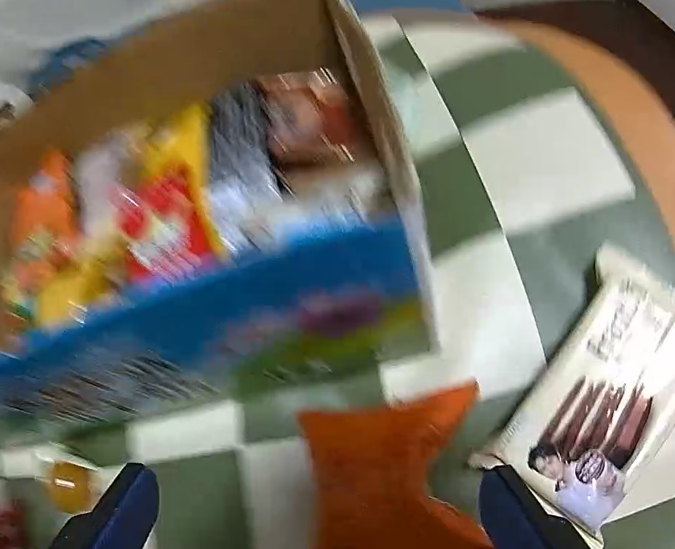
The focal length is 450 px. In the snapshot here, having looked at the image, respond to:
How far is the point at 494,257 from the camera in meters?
0.227

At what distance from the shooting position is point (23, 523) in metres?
0.244

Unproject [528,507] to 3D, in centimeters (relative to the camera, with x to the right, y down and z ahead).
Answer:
(4.4, 5.0, 8.5)

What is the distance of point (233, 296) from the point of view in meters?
0.152

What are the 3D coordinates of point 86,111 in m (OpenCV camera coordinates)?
(-0.221, -0.157, 0.348)

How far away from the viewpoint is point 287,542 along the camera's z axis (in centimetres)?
20.2

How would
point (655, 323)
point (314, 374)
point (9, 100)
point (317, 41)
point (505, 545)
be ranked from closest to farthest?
point (505, 545), point (655, 323), point (314, 374), point (317, 41), point (9, 100)

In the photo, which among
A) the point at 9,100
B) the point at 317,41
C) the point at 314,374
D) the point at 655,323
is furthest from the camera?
the point at 9,100

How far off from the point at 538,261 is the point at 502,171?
0.194 ft

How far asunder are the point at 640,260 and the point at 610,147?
7.1cm

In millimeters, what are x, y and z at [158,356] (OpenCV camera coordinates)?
(-76, 33, 180)

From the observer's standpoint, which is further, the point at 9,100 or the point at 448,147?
the point at 9,100

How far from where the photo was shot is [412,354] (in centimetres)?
22.1

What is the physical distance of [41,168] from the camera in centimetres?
37.3

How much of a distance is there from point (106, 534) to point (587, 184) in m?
0.257

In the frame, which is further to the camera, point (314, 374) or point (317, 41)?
point (317, 41)

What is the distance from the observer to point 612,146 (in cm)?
22.2

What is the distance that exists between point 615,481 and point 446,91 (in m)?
0.257

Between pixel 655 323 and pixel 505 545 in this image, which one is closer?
pixel 505 545

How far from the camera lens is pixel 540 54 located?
279 mm

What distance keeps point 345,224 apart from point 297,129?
19.9cm

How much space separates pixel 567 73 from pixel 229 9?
0.247 meters

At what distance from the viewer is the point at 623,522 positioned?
0.159 metres
